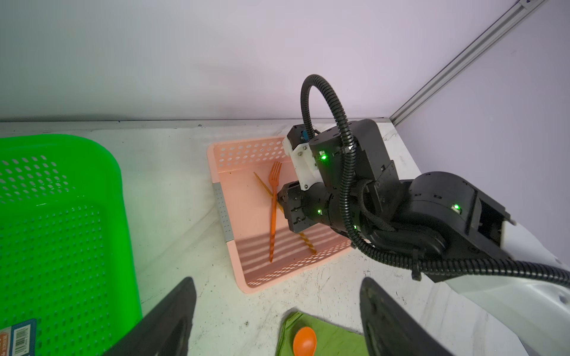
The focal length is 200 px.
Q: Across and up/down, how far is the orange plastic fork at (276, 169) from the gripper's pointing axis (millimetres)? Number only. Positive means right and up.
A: [-3, -92]
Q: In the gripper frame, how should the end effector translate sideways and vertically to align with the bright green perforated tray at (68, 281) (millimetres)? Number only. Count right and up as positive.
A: [-262, -135]
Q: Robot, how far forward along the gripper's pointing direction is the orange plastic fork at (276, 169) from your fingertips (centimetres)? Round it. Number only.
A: 32
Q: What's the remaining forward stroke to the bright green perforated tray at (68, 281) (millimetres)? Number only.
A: 110
